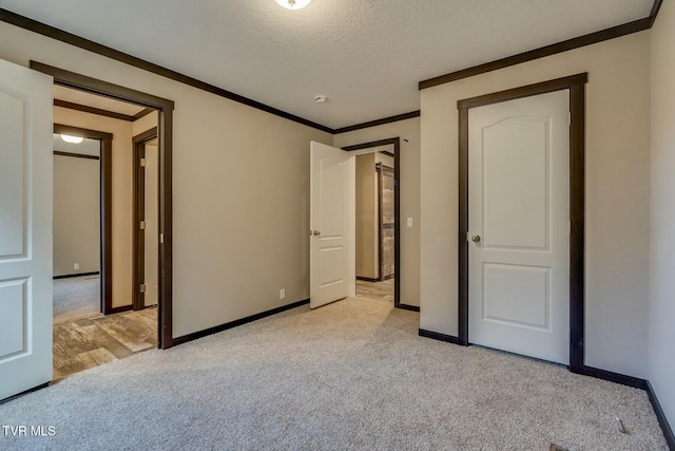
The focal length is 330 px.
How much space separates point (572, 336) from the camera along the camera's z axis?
2.43m

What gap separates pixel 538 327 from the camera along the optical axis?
261 centimetres

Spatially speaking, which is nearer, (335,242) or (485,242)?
(485,242)

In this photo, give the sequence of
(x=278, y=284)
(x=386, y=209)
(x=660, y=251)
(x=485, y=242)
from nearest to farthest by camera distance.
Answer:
(x=660, y=251) < (x=485, y=242) < (x=278, y=284) < (x=386, y=209)

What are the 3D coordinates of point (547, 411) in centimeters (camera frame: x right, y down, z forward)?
(123, 109, 195)

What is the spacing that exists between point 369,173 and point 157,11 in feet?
14.4

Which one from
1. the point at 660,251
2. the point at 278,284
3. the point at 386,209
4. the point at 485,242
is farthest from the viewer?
the point at 386,209

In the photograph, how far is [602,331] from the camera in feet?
7.63

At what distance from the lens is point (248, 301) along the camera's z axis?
143 inches

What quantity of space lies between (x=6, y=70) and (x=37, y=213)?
871 mm

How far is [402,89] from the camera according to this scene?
335 cm

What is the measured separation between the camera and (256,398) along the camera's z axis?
2096mm

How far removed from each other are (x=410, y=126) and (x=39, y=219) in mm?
3628

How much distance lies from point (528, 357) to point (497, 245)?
3.00 ft

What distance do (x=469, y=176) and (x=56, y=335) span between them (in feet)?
13.8

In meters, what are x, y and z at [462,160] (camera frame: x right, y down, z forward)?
(1.09, -0.57, 2.90)

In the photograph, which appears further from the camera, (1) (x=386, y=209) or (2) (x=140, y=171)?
(1) (x=386, y=209)

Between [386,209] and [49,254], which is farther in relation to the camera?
[386,209]

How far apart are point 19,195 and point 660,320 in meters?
3.90

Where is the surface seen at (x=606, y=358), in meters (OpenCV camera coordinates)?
(1.87, 0.92, 2.31)

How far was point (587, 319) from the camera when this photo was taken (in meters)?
2.38

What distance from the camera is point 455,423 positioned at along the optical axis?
6.04ft

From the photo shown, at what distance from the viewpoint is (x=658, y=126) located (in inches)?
77.9
